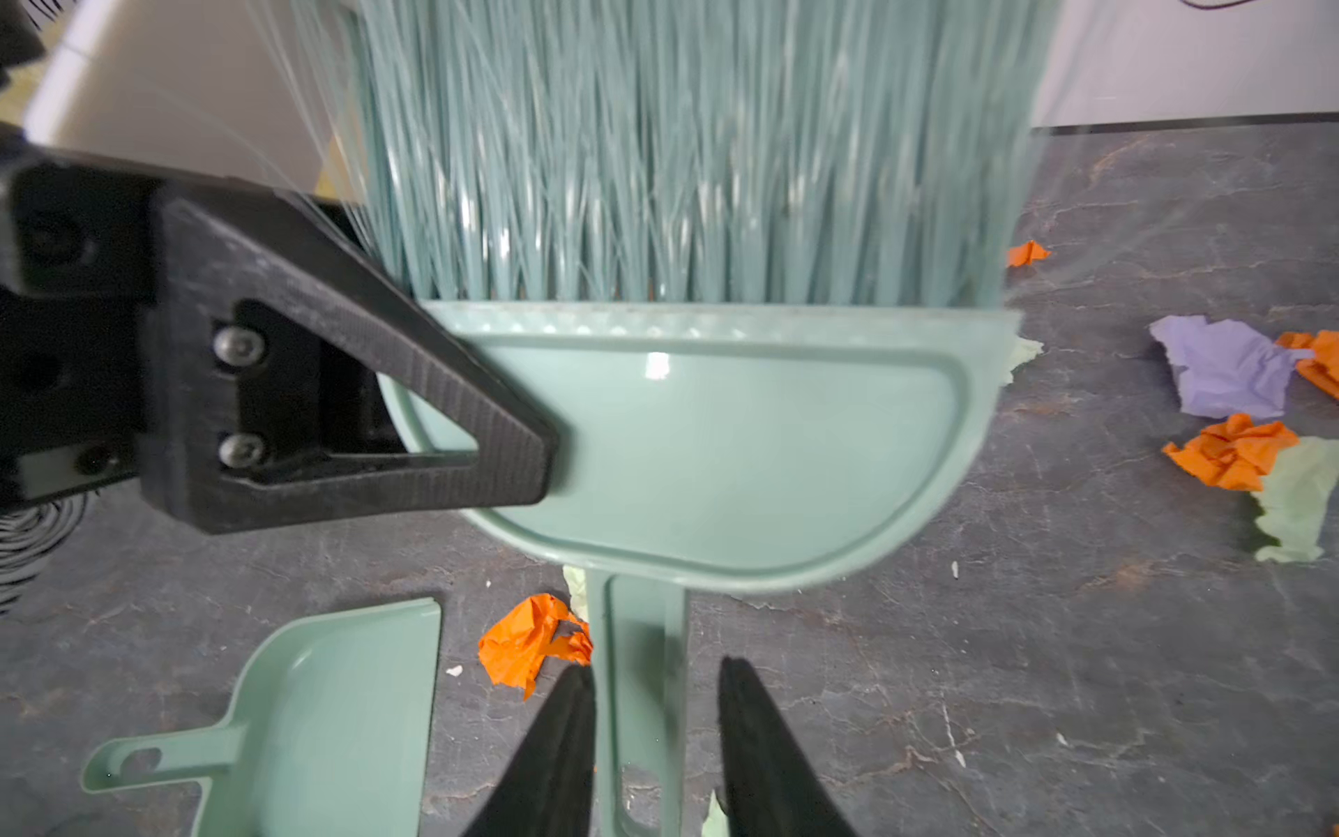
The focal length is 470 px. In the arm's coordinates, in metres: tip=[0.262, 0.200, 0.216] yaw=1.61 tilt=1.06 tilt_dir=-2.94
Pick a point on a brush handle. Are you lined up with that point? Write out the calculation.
Brush handle: pixel (639, 608)
Spot straight below the gripper: (659, 688)
Offset right in the picture ~ -0.001 m
Offset up in the picture ~ 0.013 m
Picture right, in the arm's axes = (cos(yaw), sin(yaw)) = (cos(1.61), sin(1.61)) = (-0.039, 0.999)
Picture up, in the arm's axes = (-sin(yaw), cos(yaw)) = (-0.999, -0.039)
Move = offset right * picture right + offset up * picture up = -0.001 * (-0.039, 0.999) + 0.013 * (-0.999, -0.039) = (-0.013, -0.002) m
Goal = tip + move = (0.262, 0.200) + (-0.013, -0.002) = (0.249, 0.198) m
Length of the move = sqrt((-0.013)**2 + (-0.002)**2) = 0.013 m
Lined up (within 0.02 m)? 0.013 < 0.02, so yes
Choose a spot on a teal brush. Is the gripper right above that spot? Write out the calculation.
Teal brush: pixel (694, 201)
Spot straight below the gripper: (659, 688)
Offset right in the picture ~ 0.023 m
Offset up in the picture ~ 0.060 m
Picture right, in the arm's axes = (cos(yaw), sin(yaw)) = (cos(1.61), sin(1.61)) = (-0.039, 0.999)
Picture up, in the arm's axes = (-sin(yaw), cos(yaw)) = (-0.999, -0.039)
Move = offset right * picture right + offset up * picture up = 0.023 * (-0.039, 0.999) + 0.060 * (-0.999, -0.039) = (-0.061, 0.021) m
Goal = tip + move = (0.262, 0.200) + (-0.061, 0.021) = (0.201, 0.221) m
Length of the move = sqrt((-0.061)**2 + 0.021**2) = 0.065 m
Lined up (within 0.02 m)? 0.065 >= 0.02, so no
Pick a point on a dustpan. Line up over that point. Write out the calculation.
Dustpan: pixel (309, 762)
Spot straight below the gripper: (659, 688)
Offset right in the picture ~ -0.288 m
Offset up in the picture ~ -0.021 m
Picture right, in the arm's axes = (cos(yaw), sin(yaw)) = (cos(1.61), sin(1.61)) = (-0.039, 0.999)
Picture up, in the arm's axes = (-sin(yaw), cos(yaw)) = (-0.999, -0.039)
Move = offset right * picture right + offset up * picture up = -0.288 * (-0.039, 0.999) + (-0.021) * (-0.999, -0.039) = (0.032, -0.287) m
Goal = tip + move = (0.262, 0.200) + (0.032, -0.287) = (0.294, -0.087) m
Length of the move = sqrt(0.032**2 + (-0.287)**2) = 0.289 m
Lined up already (within 0.02 m)? 0.289 >= 0.02, so no
